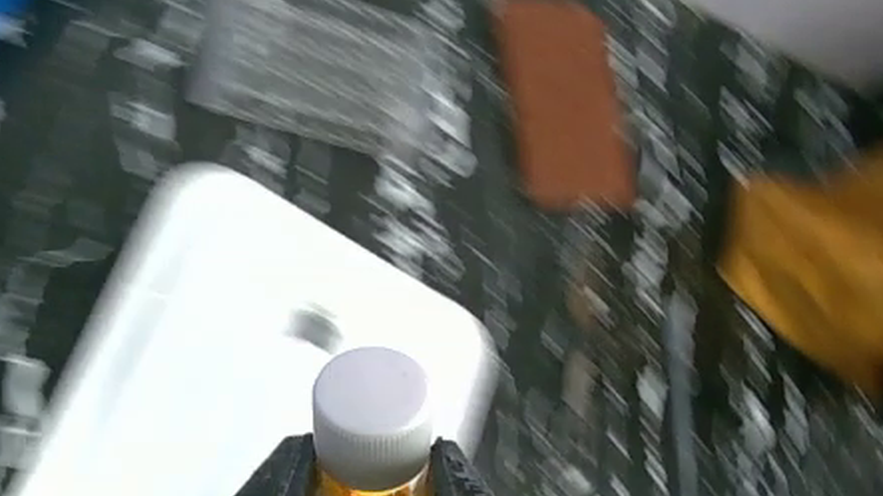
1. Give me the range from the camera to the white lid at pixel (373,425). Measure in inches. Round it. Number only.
5
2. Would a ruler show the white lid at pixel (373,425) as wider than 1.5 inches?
no
